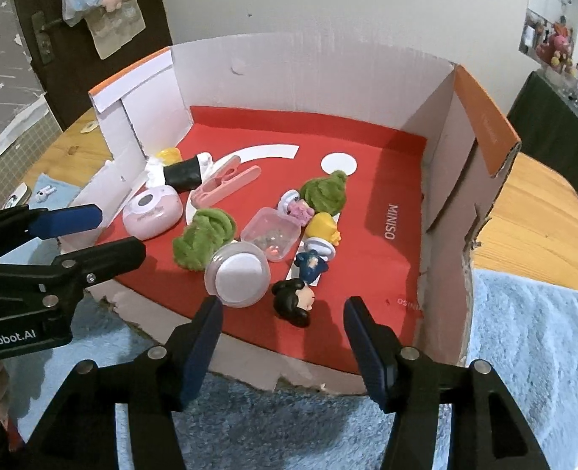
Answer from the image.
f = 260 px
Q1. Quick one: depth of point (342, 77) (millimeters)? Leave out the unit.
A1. 193

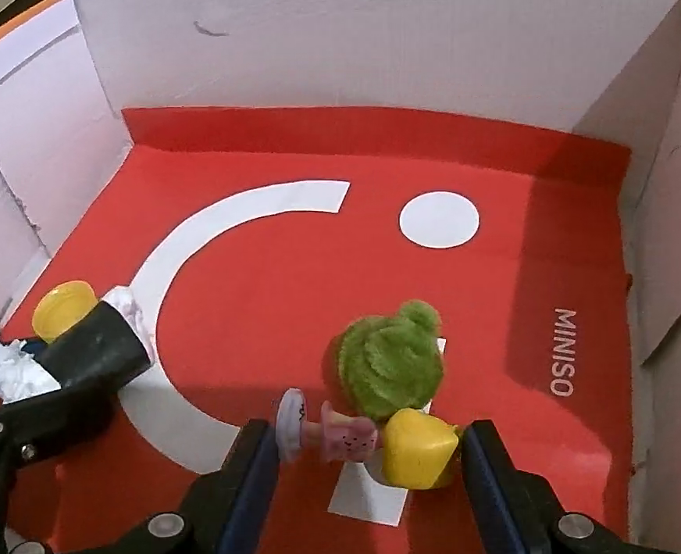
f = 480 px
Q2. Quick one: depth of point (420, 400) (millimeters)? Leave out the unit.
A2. 124

